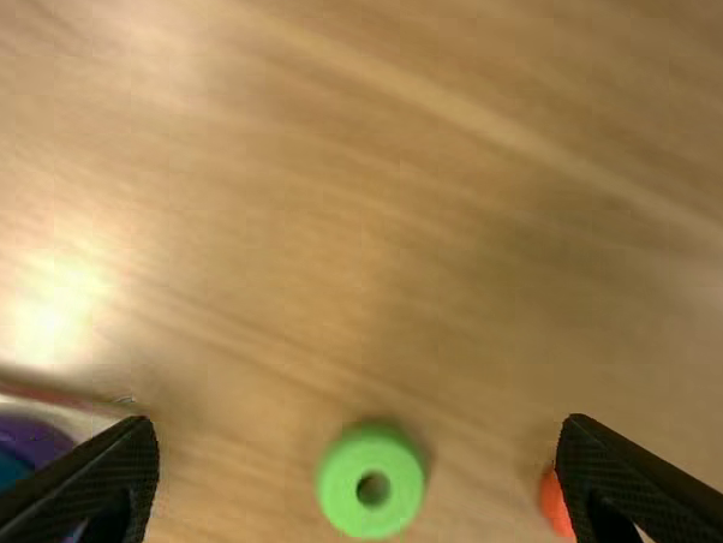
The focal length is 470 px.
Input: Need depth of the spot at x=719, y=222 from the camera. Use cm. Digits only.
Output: 26.3
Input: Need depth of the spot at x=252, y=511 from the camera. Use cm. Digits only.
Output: 22.7
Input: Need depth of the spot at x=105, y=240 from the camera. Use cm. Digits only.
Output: 21.2
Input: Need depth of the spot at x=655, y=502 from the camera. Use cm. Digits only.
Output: 6.4
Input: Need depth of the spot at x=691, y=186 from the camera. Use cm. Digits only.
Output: 25.9
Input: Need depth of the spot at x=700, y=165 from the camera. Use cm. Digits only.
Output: 26.0
